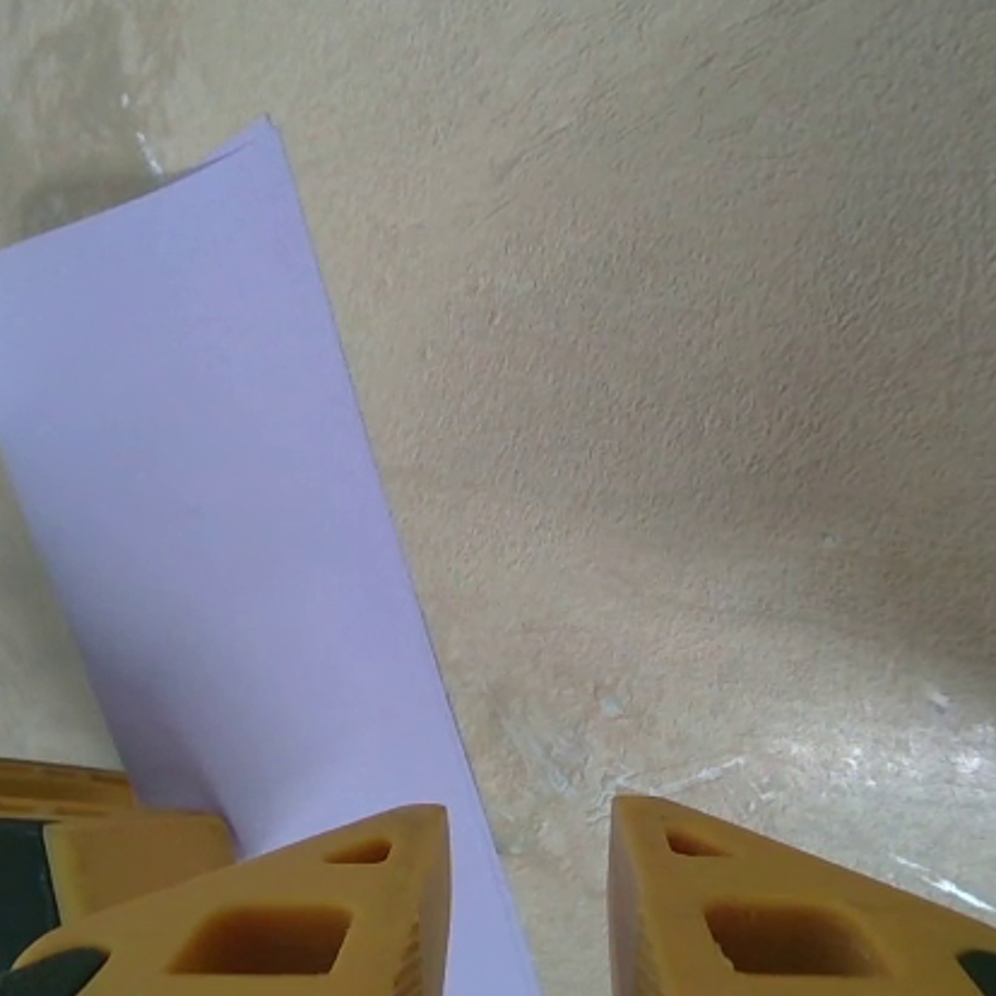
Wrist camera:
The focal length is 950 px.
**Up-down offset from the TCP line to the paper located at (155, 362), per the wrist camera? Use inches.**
Up 0.6 inches.

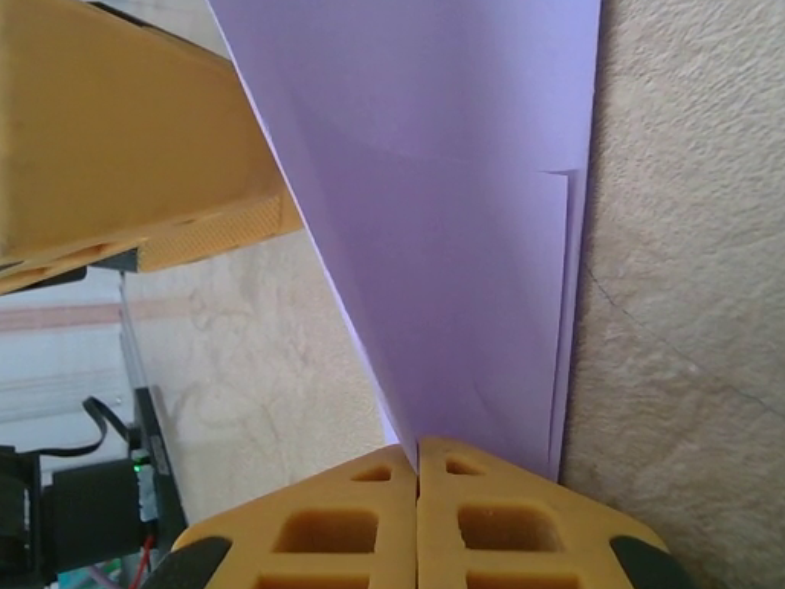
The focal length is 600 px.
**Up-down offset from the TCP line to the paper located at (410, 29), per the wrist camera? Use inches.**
Up 2.4 inches.

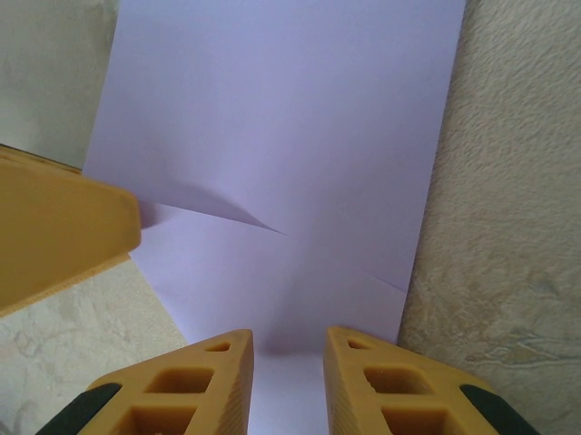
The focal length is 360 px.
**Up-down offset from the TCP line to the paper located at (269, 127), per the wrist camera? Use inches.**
Up 2.0 inches.

